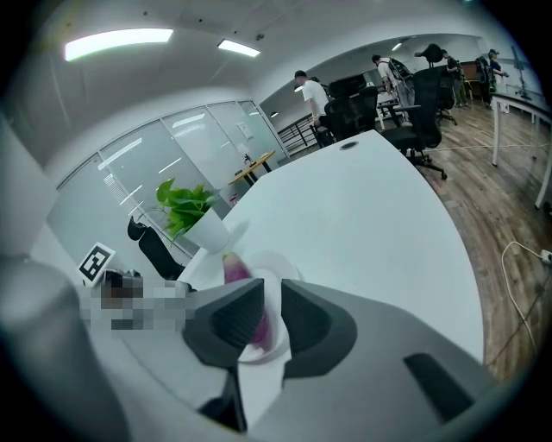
From where this photo was taken, how far away is point column 279, row 212?

0.305 m

What's farther from the viewpoint: point column 188, row 135 or point column 372, row 186?

Point column 188, row 135

Need depth of point column 282, row 160 from the camera.

3.882 m

i need the depth for point column 281, row 185

0.433 m

Tell me which of point column 211, row 217 and point column 164, row 265 sits nearer to the lens.

Point column 211, row 217

